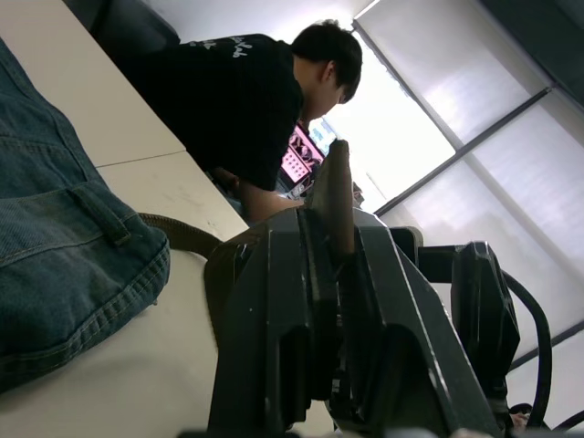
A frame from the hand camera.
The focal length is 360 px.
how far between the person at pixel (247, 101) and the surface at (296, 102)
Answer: approximately 11.9 cm
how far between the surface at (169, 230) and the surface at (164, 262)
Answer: approximately 6.9 cm
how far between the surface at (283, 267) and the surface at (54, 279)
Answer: approximately 16.1 cm
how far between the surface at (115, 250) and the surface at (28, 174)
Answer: approximately 7.9 cm
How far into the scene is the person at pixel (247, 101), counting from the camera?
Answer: approximately 84.6 cm
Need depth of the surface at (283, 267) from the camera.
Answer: approximately 6.5 cm
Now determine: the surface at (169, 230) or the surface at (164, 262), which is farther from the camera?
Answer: the surface at (169, 230)
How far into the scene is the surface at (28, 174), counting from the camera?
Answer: approximately 24.3 cm
